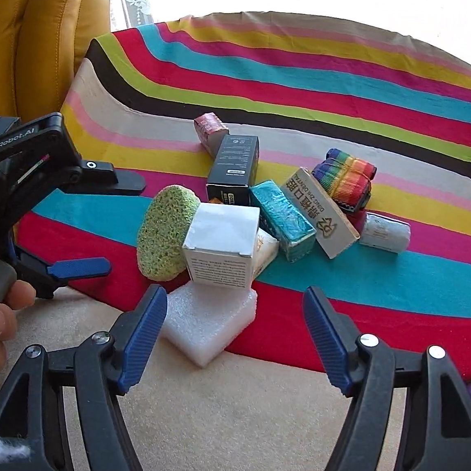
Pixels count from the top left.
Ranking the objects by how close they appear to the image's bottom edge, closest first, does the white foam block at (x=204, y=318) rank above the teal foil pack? Yes.
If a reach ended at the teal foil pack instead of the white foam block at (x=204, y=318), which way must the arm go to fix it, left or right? Left.
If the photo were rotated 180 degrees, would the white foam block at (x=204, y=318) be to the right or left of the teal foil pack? Right.
